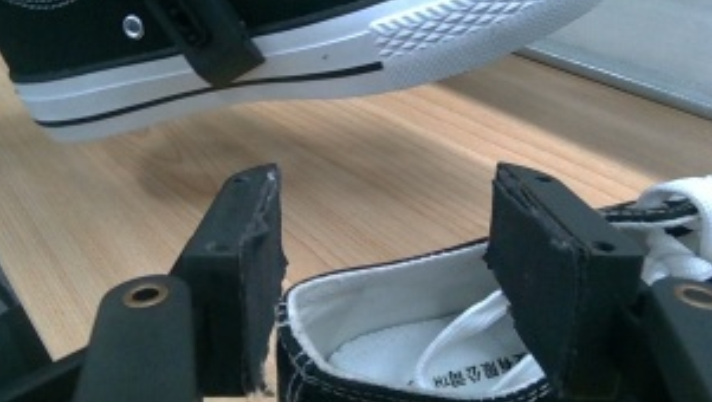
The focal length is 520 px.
1. Work out whether the spot at [299, 296] or the spot at [197, 17] is the more distant one. Answer in JSON.
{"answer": "spot at [197, 17]"}
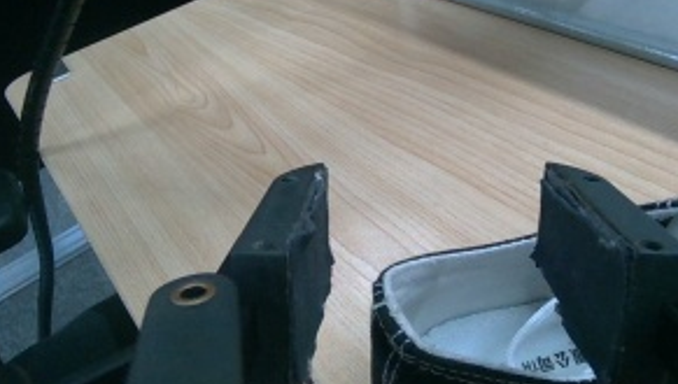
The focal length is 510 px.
2. Work out whether the spot at [185, 19] or the spot at [506, 161] is the more distant one. Answer in JSON.
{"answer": "spot at [185, 19]"}
